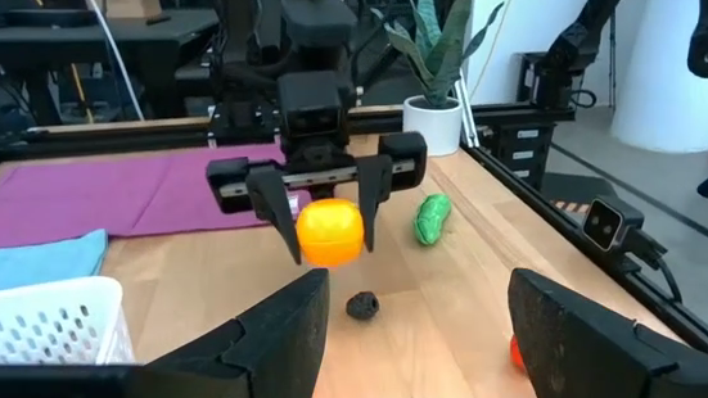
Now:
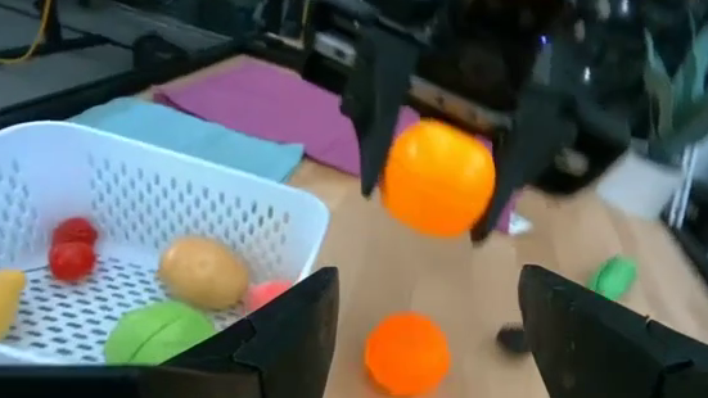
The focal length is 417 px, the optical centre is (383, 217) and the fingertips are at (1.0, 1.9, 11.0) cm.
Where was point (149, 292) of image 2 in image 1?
out of view
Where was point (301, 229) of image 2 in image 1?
[102, 314]
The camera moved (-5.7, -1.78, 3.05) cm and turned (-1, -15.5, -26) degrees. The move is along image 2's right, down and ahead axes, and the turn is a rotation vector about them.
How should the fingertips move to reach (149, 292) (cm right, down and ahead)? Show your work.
In image 1: out of view, so can't triangulate
Estimated depth ≈ 27.2 cm
Right of the camera = (x - centre x) * depth / focal length = (149 - 383) * 27.2 / 417 = -15.3 cm
Down from the camera = (y - centre y) * depth / focal length = (292 - 217) * 27.2 / 417 = 4.9 cm
From the fingertips = (right, down, depth) - fingertips = (-15.3, 4.9, 27.2) - (1.0, 1.9, 11.0) = (-16.3, 3.0, 16.2) cm
Between the fingers? no
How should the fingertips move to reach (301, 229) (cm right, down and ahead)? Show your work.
In image 1: (102, 314)
Lens distortion: small
With the camera's turn undone = (102, 314) rotated by (1, 15.5, 26) degrees = (231, 202)
Parallax in x = 231 - 301 = -70 px
Pixels from centre = 231 - 383 = -152 px
Depth = (focal length * move right - pixels from centre * move ahead) / parallax = (417 * (-5.7) - (-152) * 3.05) / (-70) = (-2376.9 - (-463.6)) / (-70) = -1913.3 / (-70) = 27.3 cm
Right of the camera = (x - centre x) * depth / focal length = (301 - 383) * 27.3 / 417 = -5.4 cm
Down from the camera = (y - centre y) * depth / focal length = (229 - 217) * 27.3 / 417 = 0.8 cm
From the fingertips = (right, down, depth) - fingertips = (-5.4, 0.8, 27.3) - (1.0, 1.9, 11.0) = (-6.4, -1.1, 16.3) cm
Between the fingers? no
